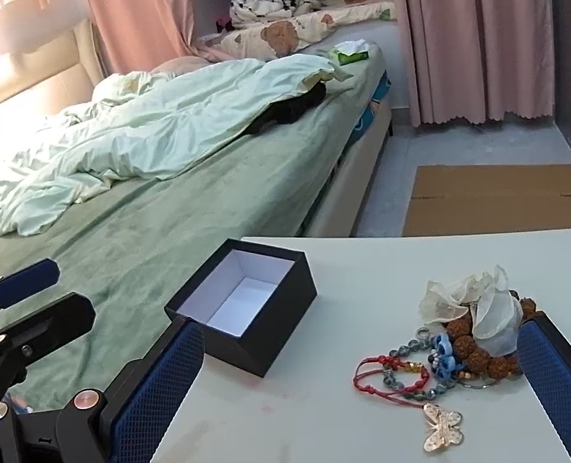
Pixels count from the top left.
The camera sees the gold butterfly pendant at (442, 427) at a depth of 9.2 in.
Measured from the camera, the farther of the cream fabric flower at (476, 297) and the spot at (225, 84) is the spot at (225, 84).
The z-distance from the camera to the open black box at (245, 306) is 16.2 in.
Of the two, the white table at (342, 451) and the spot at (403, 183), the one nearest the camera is the white table at (342, 451).
